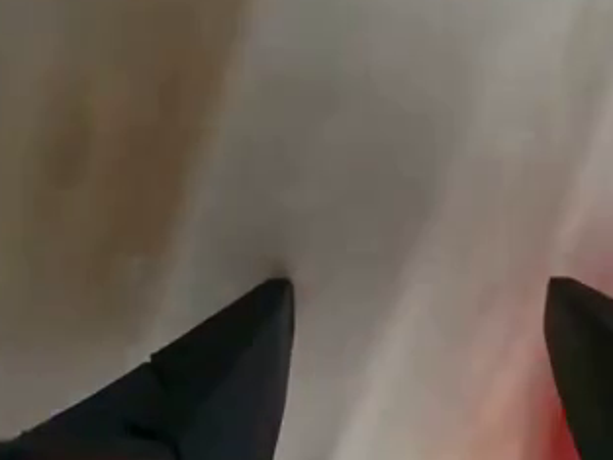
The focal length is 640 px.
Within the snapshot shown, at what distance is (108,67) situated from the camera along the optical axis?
0.291 ft

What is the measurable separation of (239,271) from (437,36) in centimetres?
5.1

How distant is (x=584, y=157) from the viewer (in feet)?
0.395

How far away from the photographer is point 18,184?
0.091m

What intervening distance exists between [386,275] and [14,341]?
61 millimetres

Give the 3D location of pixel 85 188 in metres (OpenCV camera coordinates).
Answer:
(-0.031, -0.006, 0.094)

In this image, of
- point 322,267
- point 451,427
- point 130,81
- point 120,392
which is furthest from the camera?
point 451,427

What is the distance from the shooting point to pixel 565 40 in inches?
4.32

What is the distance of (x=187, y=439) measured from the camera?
0.208ft

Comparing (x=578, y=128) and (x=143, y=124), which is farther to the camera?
(x=578, y=128)

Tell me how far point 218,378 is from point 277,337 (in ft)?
0.077

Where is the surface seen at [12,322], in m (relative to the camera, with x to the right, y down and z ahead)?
(-0.043, 0.013, 0.097)

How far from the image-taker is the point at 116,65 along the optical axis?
0.089m

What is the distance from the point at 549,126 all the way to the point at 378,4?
4.2 cm

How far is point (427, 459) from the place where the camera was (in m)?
0.135

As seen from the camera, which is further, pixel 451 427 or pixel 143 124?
pixel 451 427

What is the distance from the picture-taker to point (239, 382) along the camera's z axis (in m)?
0.078

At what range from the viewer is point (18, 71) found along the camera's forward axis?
0.086 metres

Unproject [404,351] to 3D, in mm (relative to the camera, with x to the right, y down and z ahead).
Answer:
(19, 23, 123)

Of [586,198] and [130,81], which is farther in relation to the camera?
[586,198]

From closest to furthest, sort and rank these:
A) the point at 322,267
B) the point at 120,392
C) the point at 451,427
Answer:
the point at 120,392 < the point at 322,267 < the point at 451,427

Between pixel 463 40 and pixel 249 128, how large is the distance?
1.53 inches

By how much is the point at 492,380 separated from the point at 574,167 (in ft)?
0.157
